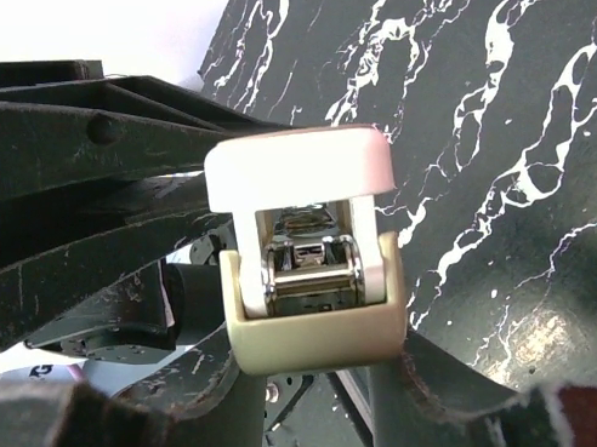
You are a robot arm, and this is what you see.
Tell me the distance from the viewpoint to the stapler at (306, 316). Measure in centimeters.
8.8 centimeters
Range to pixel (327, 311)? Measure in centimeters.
9.1 centimeters
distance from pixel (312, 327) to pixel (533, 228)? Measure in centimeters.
16.8 centimeters
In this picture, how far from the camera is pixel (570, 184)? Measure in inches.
8.1 inches
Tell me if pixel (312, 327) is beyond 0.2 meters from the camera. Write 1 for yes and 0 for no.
0
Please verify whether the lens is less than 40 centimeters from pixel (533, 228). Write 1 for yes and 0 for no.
1
